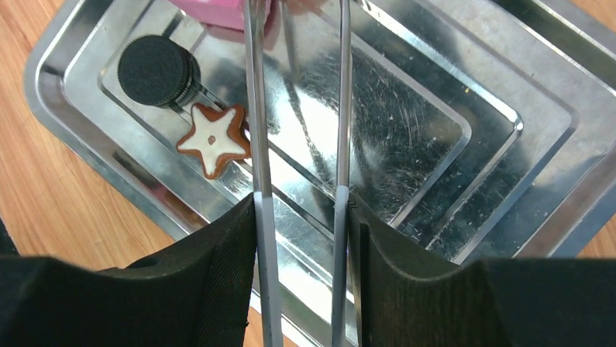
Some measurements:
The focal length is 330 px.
I wonder which is closer to the gripper fingertips, the star or the tray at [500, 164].
1: the tray
2: the star
2
Find the left/right offset of the black disc relative to the tips of the gripper.
1: 0.097 meters to the right
2: 0.097 meters to the left
2
Quick check: fingertips to the black disc, along the approach axis, how far?
1: 0.151 meters
2: 0.100 meters
2
